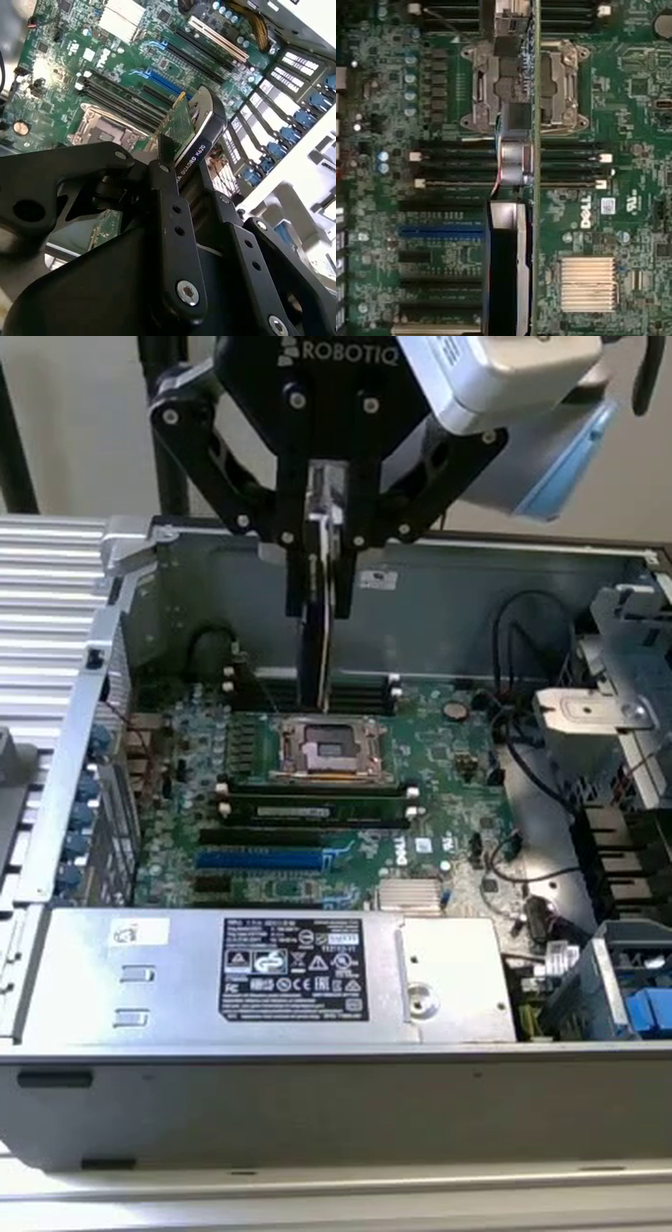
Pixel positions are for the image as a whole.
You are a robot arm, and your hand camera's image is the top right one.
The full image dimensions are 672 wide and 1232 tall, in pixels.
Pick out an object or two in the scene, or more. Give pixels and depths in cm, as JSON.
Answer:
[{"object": "gpu", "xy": [510, 266], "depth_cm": 14.4}]

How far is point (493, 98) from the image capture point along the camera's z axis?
1.304 ft

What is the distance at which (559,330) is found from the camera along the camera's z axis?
0.403m

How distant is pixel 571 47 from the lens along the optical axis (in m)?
0.407

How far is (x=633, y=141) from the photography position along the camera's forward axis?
1.350ft

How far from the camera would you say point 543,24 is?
1.342 ft

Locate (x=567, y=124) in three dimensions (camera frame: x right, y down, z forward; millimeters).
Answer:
(50, -34, 404)

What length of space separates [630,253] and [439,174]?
167mm

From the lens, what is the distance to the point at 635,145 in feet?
1.347

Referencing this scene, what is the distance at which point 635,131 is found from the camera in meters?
0.412

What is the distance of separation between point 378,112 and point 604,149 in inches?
7.16

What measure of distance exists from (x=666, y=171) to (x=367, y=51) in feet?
0.851

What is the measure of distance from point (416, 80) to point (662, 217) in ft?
0.739

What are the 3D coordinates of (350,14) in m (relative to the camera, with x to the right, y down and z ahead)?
(-0.123, -0.123, 0.402)

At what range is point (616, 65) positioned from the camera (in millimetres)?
412
